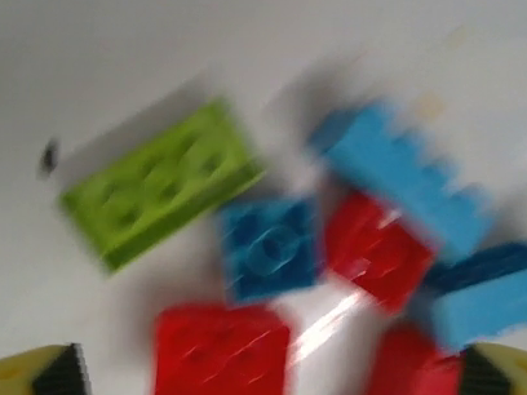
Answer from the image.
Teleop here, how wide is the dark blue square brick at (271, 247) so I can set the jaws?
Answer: Maybe 33 millimeters.
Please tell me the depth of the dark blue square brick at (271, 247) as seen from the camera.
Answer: It's roughly 173 millimeters from the lens.
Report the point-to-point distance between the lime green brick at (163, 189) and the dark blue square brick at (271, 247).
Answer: That's roughly 42 millimeters.
